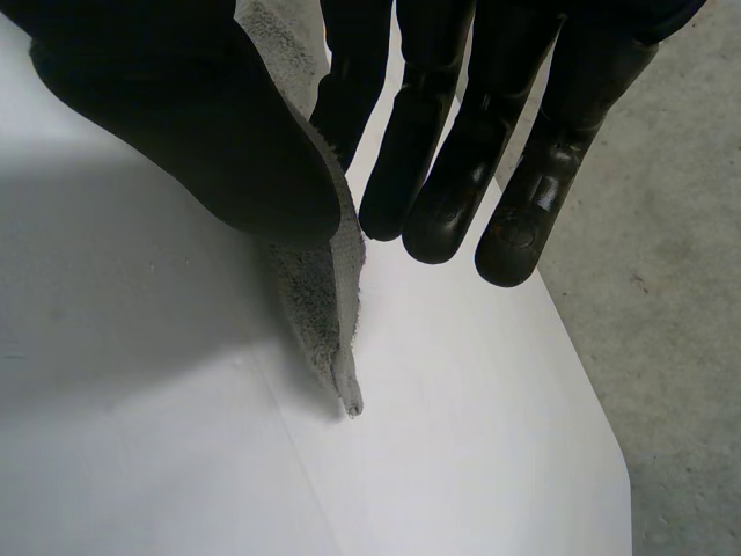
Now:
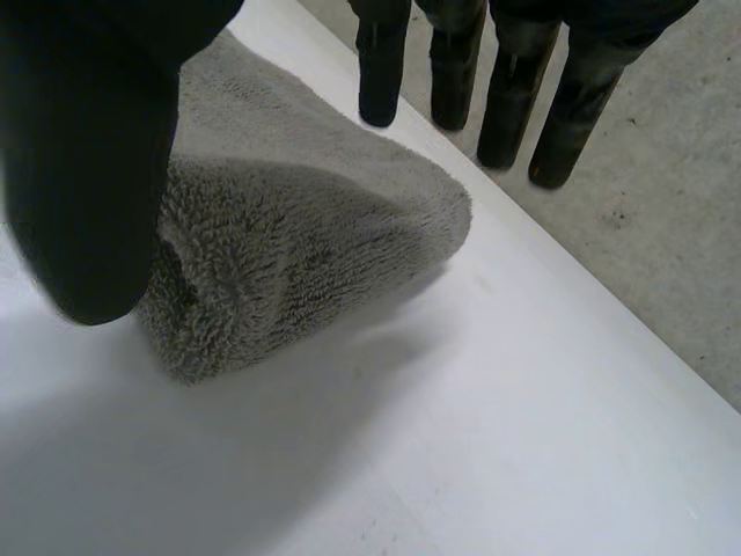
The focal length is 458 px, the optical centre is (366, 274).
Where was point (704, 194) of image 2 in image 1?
[622, 150]
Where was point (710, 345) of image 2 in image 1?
[574, 285]
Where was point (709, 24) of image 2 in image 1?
out of view
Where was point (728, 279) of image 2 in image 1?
[610, 233]
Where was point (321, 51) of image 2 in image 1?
out of view
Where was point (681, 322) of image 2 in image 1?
[560, 260]
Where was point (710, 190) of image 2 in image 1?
[628, 148]
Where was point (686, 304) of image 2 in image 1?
[569, 245]
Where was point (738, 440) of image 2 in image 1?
[557, 357]
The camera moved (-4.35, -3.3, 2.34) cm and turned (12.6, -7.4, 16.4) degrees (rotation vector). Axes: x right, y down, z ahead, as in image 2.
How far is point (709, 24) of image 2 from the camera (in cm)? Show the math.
In image 1: out of view, so can't triangulate
Estimated depth ≈ 50.8 cm
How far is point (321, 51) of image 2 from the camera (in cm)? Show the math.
In image 1: out of view, so can't triangulate
Estimated depth ≈ 65.7 cm
